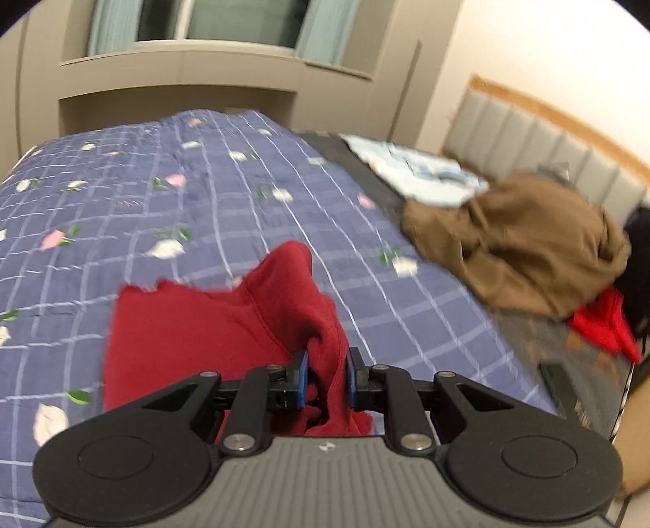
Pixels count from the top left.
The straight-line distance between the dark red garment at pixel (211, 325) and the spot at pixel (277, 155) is 24.7 inches.
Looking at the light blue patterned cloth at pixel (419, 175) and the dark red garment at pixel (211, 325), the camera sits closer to the dark red garment.
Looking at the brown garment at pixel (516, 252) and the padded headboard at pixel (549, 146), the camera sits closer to the brown garment.
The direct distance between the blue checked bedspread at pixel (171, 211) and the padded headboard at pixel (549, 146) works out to 58.8 inches.
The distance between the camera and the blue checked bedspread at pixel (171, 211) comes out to 18.5 inches.
